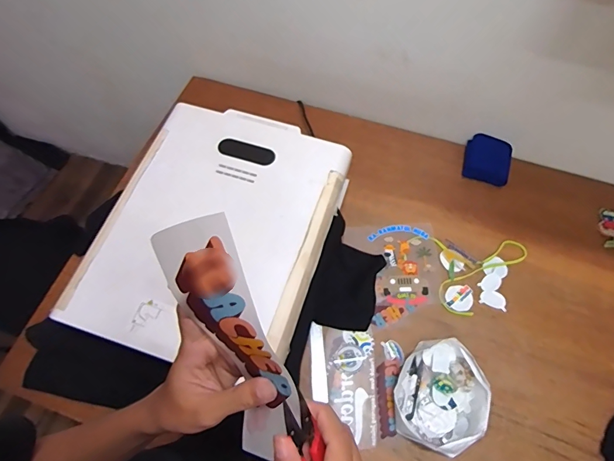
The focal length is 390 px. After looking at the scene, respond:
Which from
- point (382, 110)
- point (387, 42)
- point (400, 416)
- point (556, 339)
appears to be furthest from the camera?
point (382, 110)

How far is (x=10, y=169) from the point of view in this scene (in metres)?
1.824

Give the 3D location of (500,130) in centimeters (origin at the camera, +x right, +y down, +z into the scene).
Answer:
(49.3, -25.4, 99.9)

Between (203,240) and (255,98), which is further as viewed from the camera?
(255,98)

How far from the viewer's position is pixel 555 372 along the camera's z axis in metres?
0.795

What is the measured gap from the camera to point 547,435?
74.0cm

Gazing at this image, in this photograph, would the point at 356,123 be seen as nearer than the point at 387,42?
No

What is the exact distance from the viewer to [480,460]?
72.7 centimetres

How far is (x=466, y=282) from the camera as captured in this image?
87.7cm

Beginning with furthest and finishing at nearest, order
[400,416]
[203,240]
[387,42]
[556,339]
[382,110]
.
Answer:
[382,110] → [387,42] → [556,339] → [400,416] → [203,240]

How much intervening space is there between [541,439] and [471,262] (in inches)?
14.26

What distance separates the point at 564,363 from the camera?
2.633 ft

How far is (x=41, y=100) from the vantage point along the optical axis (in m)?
1.694

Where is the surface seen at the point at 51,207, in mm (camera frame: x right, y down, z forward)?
(-1252, -110, 1918)

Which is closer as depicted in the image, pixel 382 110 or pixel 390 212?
pixel 390 212

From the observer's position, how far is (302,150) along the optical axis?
0.816 meters

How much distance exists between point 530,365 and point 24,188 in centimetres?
213.8

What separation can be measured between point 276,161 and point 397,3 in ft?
1.448

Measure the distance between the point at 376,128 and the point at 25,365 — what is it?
3.188ft

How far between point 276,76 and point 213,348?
0.929m

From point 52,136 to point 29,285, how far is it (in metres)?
1.052

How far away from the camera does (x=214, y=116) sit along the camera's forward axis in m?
0.847

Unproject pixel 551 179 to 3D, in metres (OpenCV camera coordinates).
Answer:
(0.624, -0.129, 0.999)
